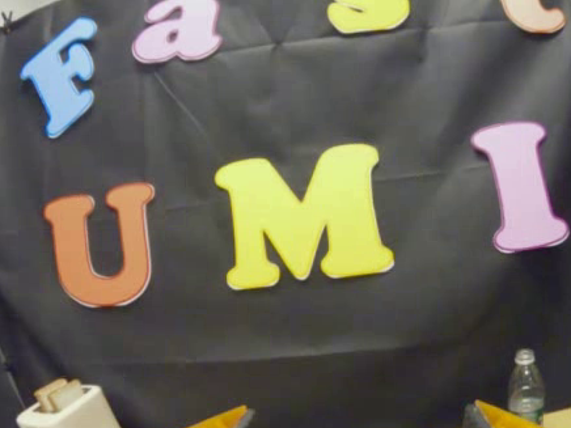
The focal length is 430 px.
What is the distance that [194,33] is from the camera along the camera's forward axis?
986mm

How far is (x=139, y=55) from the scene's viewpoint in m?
0.991

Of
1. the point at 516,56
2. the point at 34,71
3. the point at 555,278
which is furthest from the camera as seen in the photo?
the point at 34,71

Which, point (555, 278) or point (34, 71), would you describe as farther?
point (34, 71)

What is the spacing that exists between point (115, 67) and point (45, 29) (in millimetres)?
355

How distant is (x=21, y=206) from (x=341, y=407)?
970 mm

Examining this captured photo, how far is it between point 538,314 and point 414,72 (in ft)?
2.266

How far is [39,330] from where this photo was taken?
0.923 metres

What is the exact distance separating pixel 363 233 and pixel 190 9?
80.8 centimetres

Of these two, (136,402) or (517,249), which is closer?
(517,249)

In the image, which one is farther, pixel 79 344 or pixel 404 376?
pixel 79 344

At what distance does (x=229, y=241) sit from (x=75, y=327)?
0.478 m

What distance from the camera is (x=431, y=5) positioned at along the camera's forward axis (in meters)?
0.913

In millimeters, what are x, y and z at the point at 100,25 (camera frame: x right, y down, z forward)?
(-546, -608, 1003)

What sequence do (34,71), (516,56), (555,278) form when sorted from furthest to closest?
(34,71)
(516,56)
(555,278)

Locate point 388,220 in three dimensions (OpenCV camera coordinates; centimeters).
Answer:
(21.6, 1.4, 87.1)

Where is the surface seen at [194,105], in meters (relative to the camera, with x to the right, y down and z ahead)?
(-0.223, -0.294, 0.966)

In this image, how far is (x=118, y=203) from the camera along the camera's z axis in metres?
0.955

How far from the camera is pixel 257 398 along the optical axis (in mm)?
850

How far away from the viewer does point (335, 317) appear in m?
0.850

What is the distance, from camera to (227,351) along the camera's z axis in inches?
34.47

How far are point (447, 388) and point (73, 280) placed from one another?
917mm

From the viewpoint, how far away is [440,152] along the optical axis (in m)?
0.869
